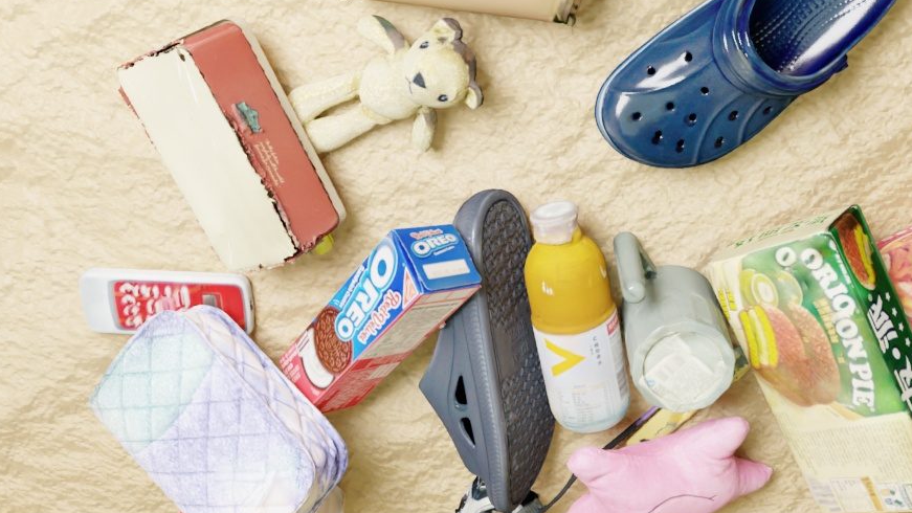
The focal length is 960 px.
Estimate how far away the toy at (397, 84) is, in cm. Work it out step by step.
Edges: (288, 96), (483, 96)
Physical size ≈ 14.1 cm
Apparent size = 483 - 288 = 195 px
Distance = focal length × physical size / apparent size = 960 × 14.1 / 195 = 69.4 cm
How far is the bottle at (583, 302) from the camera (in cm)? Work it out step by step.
Edges: (551, 202), (598, 431)
Physical size ≈ 18.5 cm
Apparent size = √((598 - 551)² + (431 - 202)²) = 234 px
Distance = focal length × physical size / apparent size = 960 × 18.5 / 234 = 75.9 cm
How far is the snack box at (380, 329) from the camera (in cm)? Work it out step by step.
Edges: (298, 388), (461, 235)
Physical size ≈ 16.9 cm
Apparent size = √((461 - 298)² + (388 - 235)²) = 224 px
Distance = focal length × physical size / apparent size = 960 × 16.9 / 224 = 72.4 cm
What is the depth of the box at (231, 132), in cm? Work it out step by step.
Edges: (174, 40), (293, 259)
Physical size ≈ 17.9 cm
Apparent size = √((293 - 174)² + (259 - 40)²) = 249 px
Distance = focal length × physical size / apparent size = 960 × 17.9 / 249 = 69.0 cm
